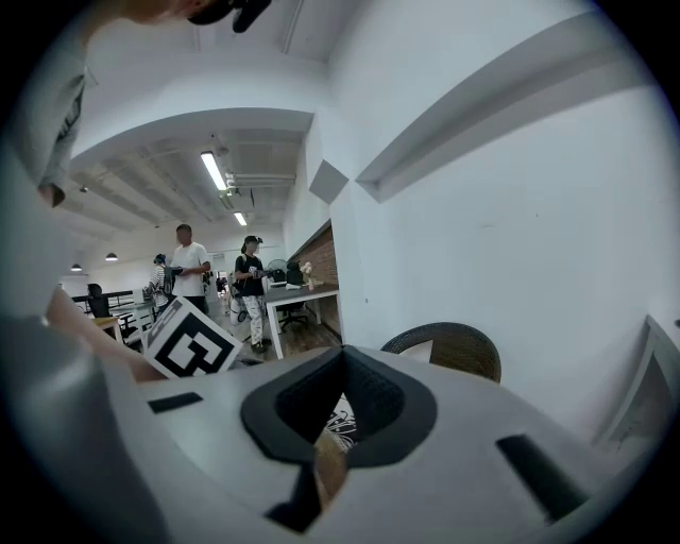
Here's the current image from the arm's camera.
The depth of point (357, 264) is 949 millimetres.
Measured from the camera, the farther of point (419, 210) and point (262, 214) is point (262, 214).
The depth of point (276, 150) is 2282 millimetres.
